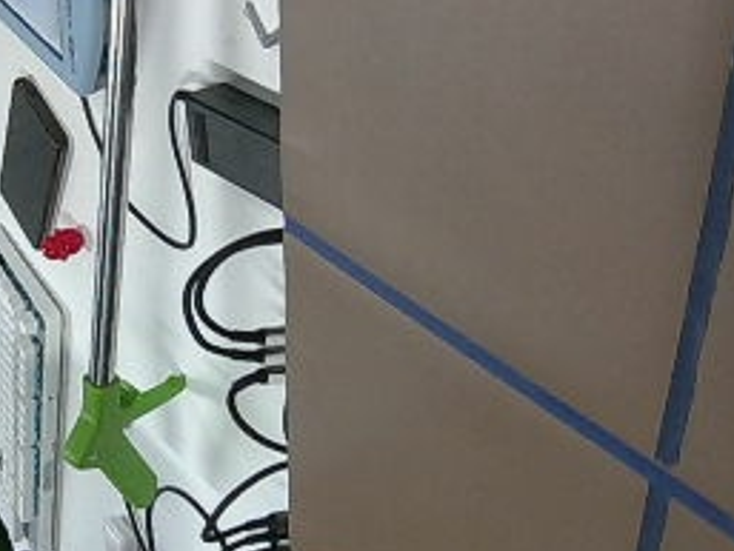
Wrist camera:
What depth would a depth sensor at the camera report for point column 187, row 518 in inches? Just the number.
43.7
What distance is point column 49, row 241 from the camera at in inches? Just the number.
42.0
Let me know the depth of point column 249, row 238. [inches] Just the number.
29.7
